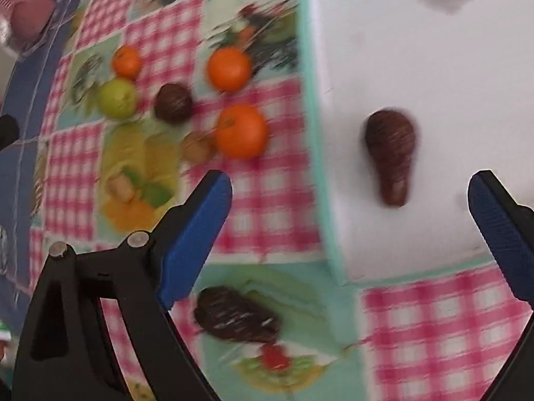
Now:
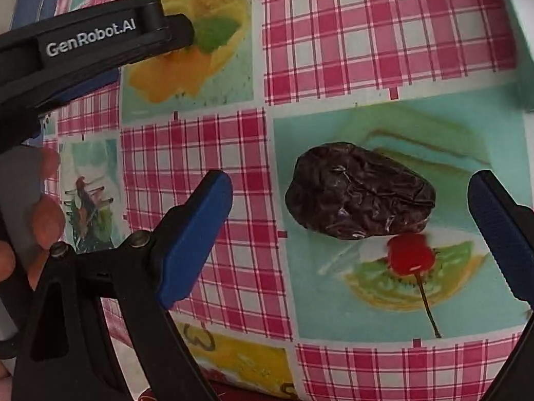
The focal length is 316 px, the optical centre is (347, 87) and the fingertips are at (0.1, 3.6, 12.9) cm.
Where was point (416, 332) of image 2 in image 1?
out of view
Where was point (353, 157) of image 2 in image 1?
[228, 296]
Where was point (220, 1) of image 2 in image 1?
[161, 171]
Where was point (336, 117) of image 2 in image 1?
[225, 268]
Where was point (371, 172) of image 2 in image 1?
[238, 307]
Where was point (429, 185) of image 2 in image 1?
[278, 318]
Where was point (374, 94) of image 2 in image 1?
[249, 257]
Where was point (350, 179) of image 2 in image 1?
[225, 309]
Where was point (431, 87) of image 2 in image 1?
[287, 257]
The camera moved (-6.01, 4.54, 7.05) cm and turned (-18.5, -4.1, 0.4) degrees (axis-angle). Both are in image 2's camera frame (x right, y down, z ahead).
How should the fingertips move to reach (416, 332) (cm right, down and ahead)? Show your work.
Same point in image 1: out of view, so can't triangulate
Estimated depth: about 11.0 cm
Right of the camera: about 3.2 cm
Down from the camera: about 11.3 cm
Offset = (right, down, depth) - fingertips = (3.2, 11.3, 11.0) - (0.1, 3.6, 12.9) = (3.1, 7.7, -1.9) cm
Between the fingers? no
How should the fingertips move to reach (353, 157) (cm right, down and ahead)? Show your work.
Same point in image 1: (228, 296)
Lens distortion: too large to triangulate
Estimated depth: about 11.2 cm
Right of the camera = (x - centre x) * depth / focal length = (353 - 347) * 11.2 / 316 = 0.2 cm
Down from the camera = (y - centre y) * depth / focal length = (157 - 87) * 11.2 / 316 = 2.5 cm
Offset = (right, down, depth) - fingertips = (0.2, 2.5, 11.2) - (0.1, 3.6, 12.9) = (0.1, -1.1, -1.7) cm
Between the fingers? maybe
